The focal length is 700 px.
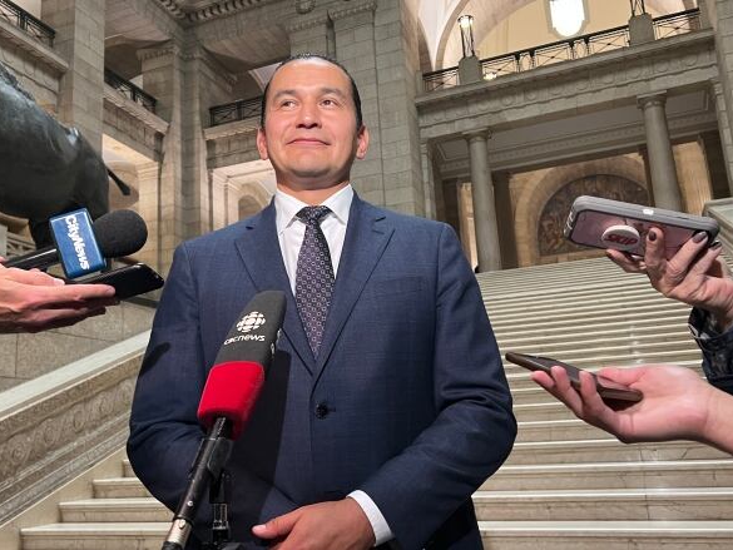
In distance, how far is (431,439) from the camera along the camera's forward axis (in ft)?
5.32

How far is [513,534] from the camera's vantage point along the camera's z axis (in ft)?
12.1

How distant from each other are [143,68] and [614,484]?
66.9ft

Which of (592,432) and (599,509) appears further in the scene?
(592,432)

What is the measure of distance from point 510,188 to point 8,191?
22340 millimetres

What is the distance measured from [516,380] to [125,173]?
1840cm

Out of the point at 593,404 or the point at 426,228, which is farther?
the point at 426,228

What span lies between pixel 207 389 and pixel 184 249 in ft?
3.06

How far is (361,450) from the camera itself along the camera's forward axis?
1.68 meters

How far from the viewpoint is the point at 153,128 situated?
19.6 meters

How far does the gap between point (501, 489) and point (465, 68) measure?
17.2 metres

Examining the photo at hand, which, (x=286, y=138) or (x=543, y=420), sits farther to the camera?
(x=543, y=420)

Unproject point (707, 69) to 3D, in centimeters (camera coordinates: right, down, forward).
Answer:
(824, -498, 1739)

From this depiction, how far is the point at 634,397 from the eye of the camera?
1.34 meters

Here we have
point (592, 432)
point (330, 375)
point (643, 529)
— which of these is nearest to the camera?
point (330, 375)

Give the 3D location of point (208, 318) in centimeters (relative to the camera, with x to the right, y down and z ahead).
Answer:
(-43, 12, 185)

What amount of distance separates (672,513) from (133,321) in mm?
5844

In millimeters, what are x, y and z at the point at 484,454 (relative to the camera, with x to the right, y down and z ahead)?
(274, 419, 1644)

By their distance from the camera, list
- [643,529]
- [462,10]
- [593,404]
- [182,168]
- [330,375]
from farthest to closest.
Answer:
[462,10], [182,168], [643,529], [330,375], [593,404]

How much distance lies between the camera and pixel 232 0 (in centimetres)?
2059

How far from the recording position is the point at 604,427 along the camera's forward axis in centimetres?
137

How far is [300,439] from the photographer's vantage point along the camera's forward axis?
169cm

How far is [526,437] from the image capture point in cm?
511
